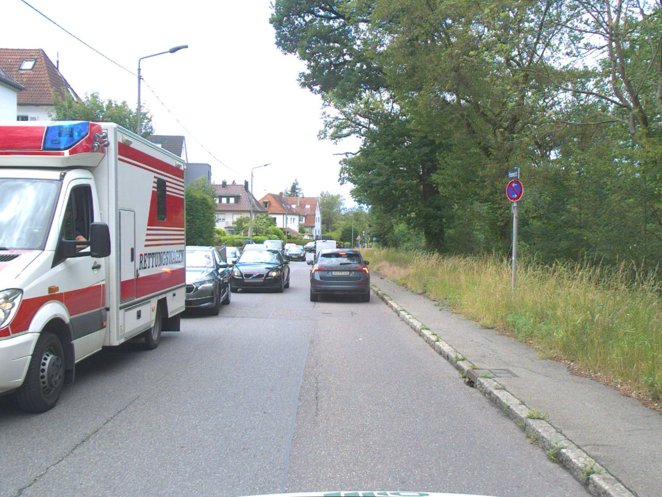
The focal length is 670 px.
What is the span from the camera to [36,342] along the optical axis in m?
5.78

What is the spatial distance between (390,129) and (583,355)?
27621mm

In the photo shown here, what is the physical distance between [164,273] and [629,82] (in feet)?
34.9

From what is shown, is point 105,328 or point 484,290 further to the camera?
point 484,290

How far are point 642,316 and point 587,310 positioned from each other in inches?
56.4

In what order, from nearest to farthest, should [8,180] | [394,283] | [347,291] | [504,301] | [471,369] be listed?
[8,180]
[471,369]
[504,301]
[347,291]
[394,283]

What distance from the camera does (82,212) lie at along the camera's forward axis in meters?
7.57

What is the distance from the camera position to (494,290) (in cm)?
1436

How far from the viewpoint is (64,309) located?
20.9ft

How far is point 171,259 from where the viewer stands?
10267 mm

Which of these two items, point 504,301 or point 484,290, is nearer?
point 504,301

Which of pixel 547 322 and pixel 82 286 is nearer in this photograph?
pixel 82 286

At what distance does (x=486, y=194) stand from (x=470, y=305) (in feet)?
29.8

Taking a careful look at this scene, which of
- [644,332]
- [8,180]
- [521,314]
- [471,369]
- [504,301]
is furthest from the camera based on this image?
[504,301]

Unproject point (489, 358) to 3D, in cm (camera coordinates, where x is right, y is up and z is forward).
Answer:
(208, -138, 874)

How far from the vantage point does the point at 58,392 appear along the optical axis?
6247mm

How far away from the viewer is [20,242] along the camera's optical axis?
6.25 m

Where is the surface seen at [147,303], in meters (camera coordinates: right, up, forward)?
(-2.42, -0.70, 8.87)

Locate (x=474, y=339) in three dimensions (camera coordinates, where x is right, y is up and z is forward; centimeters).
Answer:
(230, -139, 1066)

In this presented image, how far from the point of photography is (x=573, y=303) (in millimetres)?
10291

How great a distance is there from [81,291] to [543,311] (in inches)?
274

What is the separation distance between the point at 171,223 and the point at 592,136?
60.5ft

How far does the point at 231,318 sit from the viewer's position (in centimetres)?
1431
